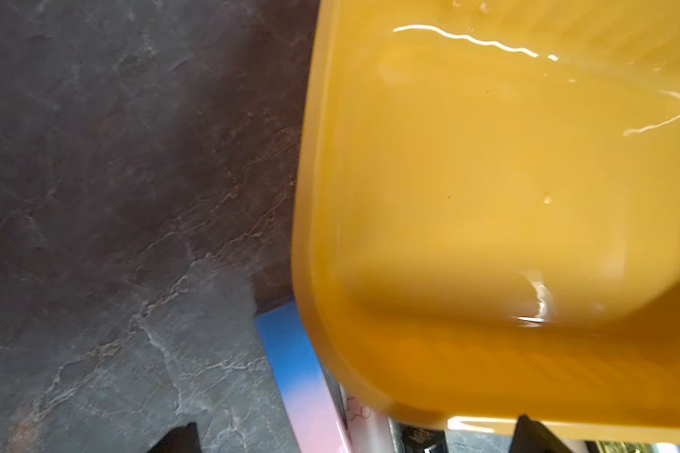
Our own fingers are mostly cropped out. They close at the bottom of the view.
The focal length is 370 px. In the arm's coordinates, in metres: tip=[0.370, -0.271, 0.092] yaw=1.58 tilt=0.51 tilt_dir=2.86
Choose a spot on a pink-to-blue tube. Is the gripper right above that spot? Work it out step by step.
Pink-to-blue tube: at (304, 390)
Spot straight below the gripper: (330, 352)
Error right in the image: about -0.012 m
Error up in the image: about -0.010 m
Image right, in the arm's axes = (cos(yaw), sin(yaw)) = (cos(1.58), sin(1.58)) = (-0.009, 1.000)
Image up, in the arm's axes = (-sin(yaw), cos(yaw)) = (-1.000, -0.009)
Move = error right * image right + error up * image up = -0.012 * (-0.009, 1.000) + (-0.010) * (-1.000, -0.009) = (0.010, -0.012) m
Target = tip + move = (0.370, -0.271) + (0.010, -0.012) = (0.380, -0.283) m
Length of the move = sqrt(0.010^2 + (-0.012)^2) = 0.016 m
Lined up (within 0.02 m)? 0.016 < 0.02, so yes
